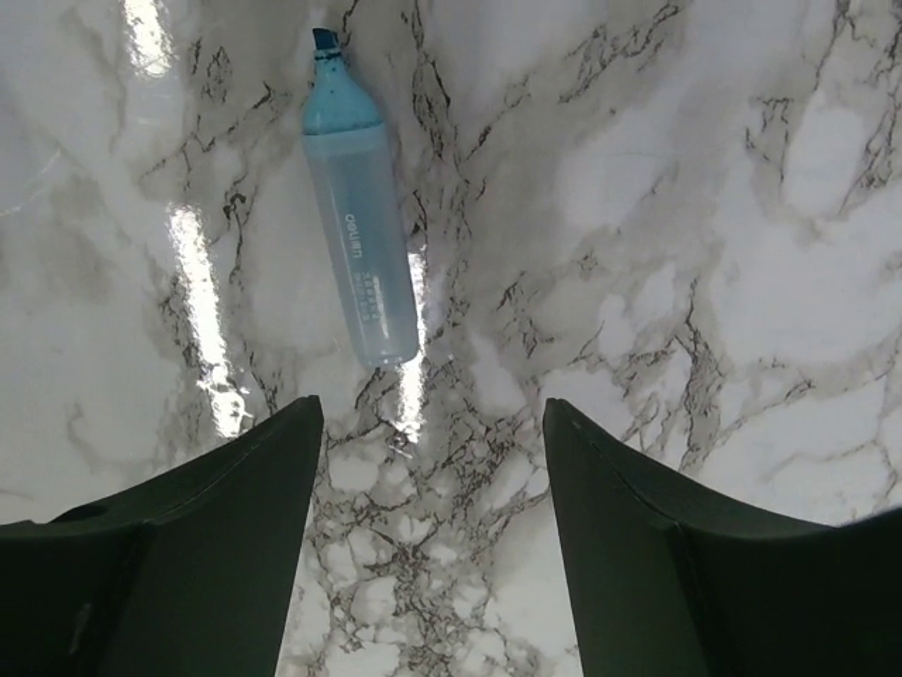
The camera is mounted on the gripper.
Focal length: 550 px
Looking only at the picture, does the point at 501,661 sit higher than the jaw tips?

No.

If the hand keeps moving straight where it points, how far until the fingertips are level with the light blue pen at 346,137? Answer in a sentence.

That'd be 6.0 cm.

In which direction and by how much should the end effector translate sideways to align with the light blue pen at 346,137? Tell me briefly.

Just about 2.4 cm to the left.

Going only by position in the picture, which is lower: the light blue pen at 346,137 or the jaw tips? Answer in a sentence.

The jaw tips are lower in the picture.

